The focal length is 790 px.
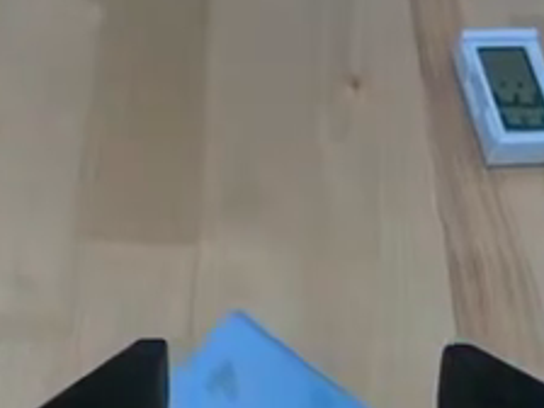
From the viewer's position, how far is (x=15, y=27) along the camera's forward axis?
13.34 inches

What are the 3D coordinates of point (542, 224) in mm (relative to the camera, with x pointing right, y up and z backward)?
(107, -9, -317)

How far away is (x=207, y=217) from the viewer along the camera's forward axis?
299mm

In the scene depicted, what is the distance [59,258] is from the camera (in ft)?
0.92

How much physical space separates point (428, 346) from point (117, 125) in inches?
5.85

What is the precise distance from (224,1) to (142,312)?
0.16 metres

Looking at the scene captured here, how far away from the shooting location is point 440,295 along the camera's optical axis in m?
0.29

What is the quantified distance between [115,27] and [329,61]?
3.75 inches

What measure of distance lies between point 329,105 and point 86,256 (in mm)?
123

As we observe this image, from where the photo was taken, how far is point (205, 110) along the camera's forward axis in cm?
32.7

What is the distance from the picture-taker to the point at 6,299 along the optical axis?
0.27 metres

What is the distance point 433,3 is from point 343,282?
16.1 cm

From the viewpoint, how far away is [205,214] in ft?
0.98

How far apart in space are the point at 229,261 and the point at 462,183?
4.05 inches

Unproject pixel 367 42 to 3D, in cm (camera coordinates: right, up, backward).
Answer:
(4.3, 7.2, -36.1)

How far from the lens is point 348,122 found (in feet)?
1.09

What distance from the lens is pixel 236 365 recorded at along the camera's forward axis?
0.783 ft

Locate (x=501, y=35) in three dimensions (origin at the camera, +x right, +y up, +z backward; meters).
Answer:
(0.100, 0.074, -0.354)
